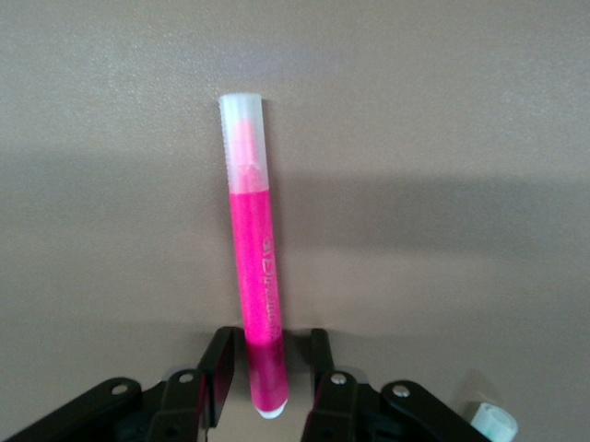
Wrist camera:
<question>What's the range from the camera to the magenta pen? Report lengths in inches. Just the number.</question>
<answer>5.5</answer>
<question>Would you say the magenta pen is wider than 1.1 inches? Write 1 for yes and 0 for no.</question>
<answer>0</answer>
